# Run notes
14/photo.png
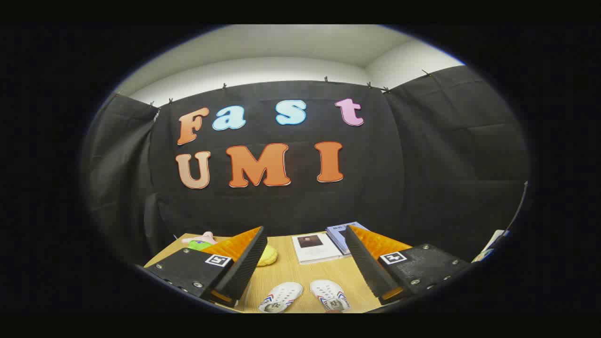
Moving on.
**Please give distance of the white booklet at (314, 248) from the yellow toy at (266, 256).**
About 0.244 m

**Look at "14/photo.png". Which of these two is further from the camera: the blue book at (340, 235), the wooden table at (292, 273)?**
The blue book

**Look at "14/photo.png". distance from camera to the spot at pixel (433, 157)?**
About 0.691 m

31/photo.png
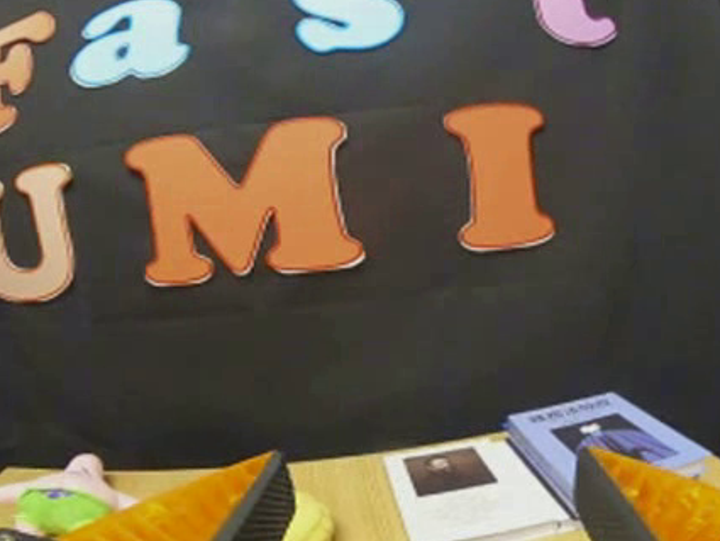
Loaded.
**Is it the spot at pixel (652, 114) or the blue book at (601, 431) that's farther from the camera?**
The spot at pixel (652, 114)

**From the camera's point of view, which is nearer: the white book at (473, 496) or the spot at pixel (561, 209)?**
The white book at (473, 496)

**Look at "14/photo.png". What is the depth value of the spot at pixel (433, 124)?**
About 0.670 m

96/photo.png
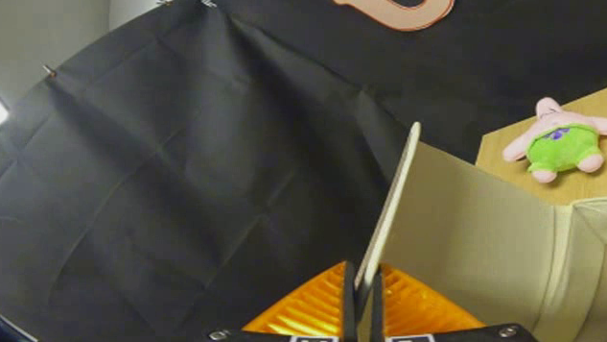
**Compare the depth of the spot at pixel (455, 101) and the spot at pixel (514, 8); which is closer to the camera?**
The spot at pixel (514, 8)

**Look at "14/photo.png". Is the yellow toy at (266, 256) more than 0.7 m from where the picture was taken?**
No

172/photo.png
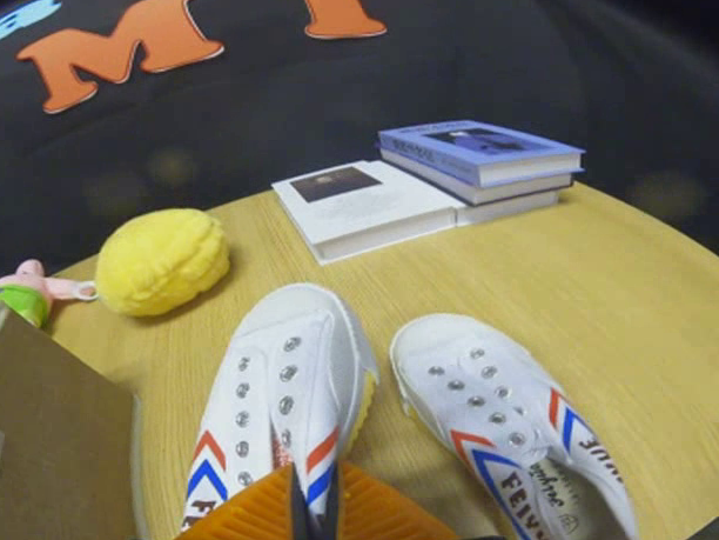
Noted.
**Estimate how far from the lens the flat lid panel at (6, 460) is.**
About 0.106 m

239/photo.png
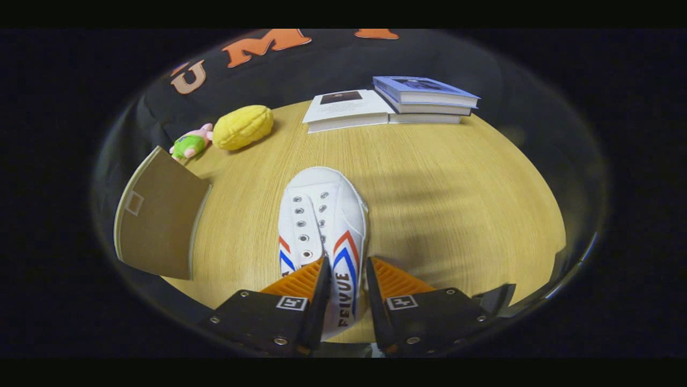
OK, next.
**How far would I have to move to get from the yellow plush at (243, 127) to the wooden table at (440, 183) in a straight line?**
About 0.378 m

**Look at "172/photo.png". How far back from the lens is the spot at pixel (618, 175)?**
About 0.787 m

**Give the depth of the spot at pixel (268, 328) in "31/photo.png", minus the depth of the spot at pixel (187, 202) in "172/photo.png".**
0.154 m

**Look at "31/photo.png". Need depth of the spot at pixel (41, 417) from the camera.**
About 0.846 m

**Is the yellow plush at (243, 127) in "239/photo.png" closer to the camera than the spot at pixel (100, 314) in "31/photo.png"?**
Yes

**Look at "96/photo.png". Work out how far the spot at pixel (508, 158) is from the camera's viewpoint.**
About 0.475 m

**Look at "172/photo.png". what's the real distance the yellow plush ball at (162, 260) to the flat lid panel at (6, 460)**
About 0.253 m

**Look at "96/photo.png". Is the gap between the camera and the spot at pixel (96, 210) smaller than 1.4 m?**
Yes

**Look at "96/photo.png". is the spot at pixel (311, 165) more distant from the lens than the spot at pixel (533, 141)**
Yes

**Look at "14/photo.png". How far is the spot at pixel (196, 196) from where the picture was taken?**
About 0.776 m

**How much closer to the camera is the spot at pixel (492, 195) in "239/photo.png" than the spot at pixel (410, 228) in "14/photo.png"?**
0.599 m

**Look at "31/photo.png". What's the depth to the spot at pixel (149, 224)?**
About 0.816 m

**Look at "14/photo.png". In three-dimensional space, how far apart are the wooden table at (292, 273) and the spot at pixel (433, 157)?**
About 1.032 m

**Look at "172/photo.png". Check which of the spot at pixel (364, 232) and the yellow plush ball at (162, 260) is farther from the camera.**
The spot at pixel (364, 232)

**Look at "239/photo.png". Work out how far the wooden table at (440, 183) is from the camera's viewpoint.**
About 0.221 m

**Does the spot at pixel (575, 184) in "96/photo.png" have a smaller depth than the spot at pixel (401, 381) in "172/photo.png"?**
No

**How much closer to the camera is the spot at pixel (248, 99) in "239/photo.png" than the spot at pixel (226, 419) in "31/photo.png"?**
0.327 m

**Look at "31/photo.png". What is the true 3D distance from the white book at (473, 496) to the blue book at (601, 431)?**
About 0.196 m

